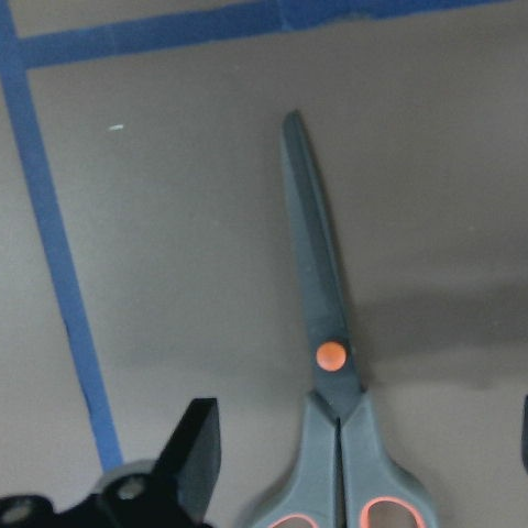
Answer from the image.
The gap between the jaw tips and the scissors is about 28 mm.
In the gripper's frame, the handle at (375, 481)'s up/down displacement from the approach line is 21 mm down.
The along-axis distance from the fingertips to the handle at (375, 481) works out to 18 mm.
